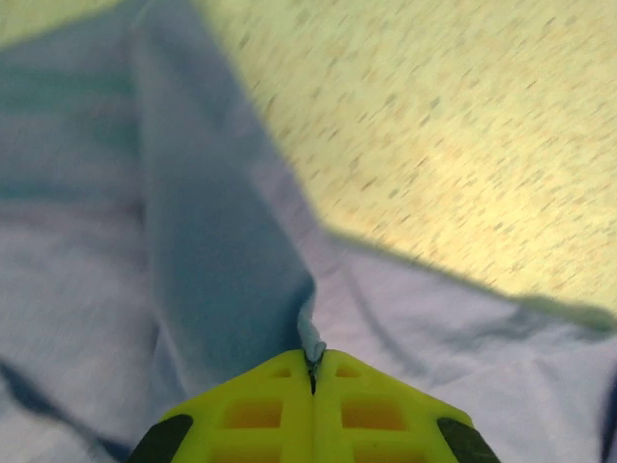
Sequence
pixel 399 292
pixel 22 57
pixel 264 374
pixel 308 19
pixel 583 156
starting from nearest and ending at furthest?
pixel 264 374 < pixel 22 57 < pixel 308 19 < pixel 399 292 < pixel 583 156

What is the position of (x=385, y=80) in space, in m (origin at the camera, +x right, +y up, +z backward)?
(0.037, 0.072, -0.184)

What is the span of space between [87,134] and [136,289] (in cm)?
5.8

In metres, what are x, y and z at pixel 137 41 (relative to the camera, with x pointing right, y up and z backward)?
(-0.062, 0.068, -0.138)

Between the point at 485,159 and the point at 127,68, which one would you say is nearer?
the point at 127,68

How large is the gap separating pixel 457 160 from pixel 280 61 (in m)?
0.105

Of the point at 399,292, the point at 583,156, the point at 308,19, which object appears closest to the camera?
the point at 308,19

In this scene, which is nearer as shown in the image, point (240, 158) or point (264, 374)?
point (264, 374)

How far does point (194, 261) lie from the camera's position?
13.7 centimetres

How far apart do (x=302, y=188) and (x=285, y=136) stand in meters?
0.023

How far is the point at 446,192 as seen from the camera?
202 millimetres

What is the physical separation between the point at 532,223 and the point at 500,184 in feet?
0.118

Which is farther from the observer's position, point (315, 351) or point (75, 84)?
point (75, 84)

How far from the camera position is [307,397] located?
0.069m

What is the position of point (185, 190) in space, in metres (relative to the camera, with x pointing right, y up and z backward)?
(-0.045, 0.015, -0.141)

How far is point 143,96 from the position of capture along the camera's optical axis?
139 millimetres

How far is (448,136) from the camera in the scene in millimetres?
201

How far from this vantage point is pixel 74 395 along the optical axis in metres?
0.137

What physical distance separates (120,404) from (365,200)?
131 mm

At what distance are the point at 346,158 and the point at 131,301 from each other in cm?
10.8

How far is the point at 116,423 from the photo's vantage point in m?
0.143

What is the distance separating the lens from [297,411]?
0.064 metres

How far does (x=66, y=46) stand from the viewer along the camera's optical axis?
13.2 cm
